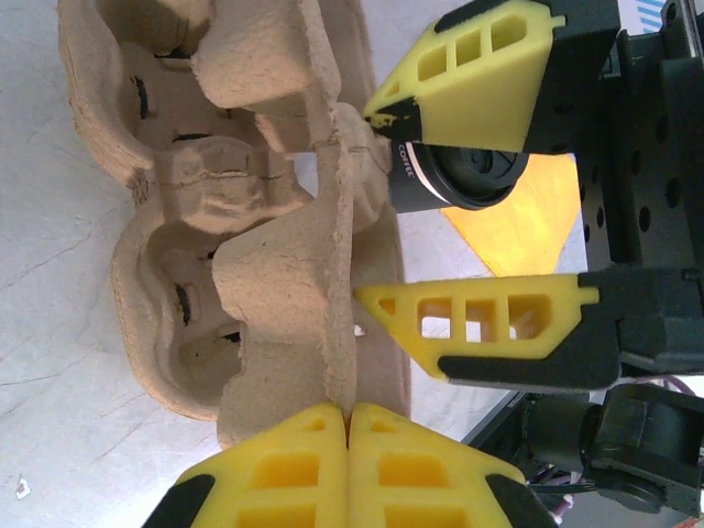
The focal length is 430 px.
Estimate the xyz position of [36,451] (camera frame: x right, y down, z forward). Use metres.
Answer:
(-0.153, 0.092, 0.212)

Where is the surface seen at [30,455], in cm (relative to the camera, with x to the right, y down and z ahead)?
(-15.5, 9.4, 21.1)

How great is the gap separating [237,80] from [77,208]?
0.531 feet

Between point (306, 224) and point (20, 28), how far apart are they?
0.23m

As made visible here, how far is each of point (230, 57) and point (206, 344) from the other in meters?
0.15

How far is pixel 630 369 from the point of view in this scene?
0.09 metres

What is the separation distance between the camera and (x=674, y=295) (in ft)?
0.28

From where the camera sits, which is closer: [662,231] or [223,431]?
[662,231]

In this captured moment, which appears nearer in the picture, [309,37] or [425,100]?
[309,37]

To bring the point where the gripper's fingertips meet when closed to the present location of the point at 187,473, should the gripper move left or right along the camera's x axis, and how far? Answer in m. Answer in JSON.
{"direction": "left", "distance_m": 0.025}

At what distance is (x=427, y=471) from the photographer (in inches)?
2.80

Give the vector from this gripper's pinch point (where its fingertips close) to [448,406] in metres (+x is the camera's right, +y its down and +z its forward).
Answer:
(0.087, 0.085, 0.275)

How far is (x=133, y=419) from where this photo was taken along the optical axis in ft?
0.78

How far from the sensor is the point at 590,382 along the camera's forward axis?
3.50 inches

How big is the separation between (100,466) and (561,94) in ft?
0.89

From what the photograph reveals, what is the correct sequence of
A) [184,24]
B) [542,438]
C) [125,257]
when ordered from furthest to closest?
[542,438], [184,24], [125,257]

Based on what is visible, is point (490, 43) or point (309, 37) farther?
point (490, 43)

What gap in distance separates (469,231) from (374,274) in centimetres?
28.4

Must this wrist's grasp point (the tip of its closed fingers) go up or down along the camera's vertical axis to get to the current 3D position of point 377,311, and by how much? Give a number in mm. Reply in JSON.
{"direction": "up", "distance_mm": 22}

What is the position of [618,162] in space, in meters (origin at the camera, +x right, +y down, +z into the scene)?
(0.084, -0.032, 0.132)

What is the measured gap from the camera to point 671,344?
8.3 centimetres

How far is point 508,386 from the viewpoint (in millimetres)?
103

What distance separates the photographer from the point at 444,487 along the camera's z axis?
0.06 m

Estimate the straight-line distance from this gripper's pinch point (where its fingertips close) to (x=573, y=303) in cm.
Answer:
5.6

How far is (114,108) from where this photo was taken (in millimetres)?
172

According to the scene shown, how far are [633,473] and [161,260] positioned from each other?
1.140ft

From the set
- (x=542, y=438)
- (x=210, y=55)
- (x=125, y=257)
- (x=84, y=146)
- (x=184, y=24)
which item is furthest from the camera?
(x=542, y=438)
